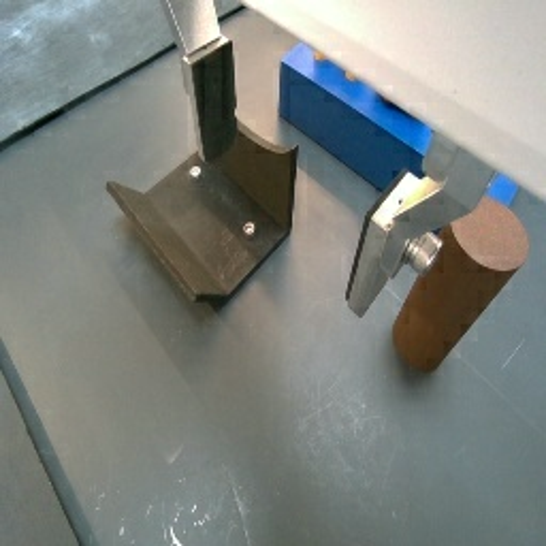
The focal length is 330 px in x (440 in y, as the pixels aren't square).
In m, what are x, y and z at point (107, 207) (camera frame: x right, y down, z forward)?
(-0.151, -0.046, 0.314)

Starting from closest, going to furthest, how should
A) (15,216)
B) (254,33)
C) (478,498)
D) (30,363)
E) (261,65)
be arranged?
(478,498) < (30,363) < (15,216) < (261,65) < (254,33)

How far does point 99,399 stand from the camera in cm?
23.7

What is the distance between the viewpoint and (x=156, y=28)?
0.42 metres

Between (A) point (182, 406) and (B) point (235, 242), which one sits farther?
(B) point (235, 242)

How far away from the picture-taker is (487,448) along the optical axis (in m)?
0.23

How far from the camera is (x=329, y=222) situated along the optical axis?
30.8cm

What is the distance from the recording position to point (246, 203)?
0.31 m

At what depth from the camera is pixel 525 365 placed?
25.0 centimetres

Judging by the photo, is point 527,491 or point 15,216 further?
point 15,216

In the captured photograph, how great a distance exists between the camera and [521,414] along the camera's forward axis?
0.23 metres

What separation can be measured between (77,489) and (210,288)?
130mm

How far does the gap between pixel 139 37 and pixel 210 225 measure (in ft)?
0.81

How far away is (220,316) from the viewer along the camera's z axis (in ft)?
0.87

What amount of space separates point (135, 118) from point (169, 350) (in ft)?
0.73

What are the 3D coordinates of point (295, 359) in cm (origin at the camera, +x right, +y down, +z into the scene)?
(2.2, 4.9, 25.1)

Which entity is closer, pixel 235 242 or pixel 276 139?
pixel 235 242

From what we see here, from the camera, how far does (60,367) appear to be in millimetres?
247

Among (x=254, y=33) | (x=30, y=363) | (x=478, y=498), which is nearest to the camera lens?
(x=478, y=498)

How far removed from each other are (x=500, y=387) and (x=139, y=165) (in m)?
0.35

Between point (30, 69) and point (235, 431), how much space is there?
0.38 m

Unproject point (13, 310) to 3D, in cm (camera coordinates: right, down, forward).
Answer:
(-20.5, 2.3, 26.7)

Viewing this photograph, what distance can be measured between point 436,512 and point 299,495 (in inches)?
3.40
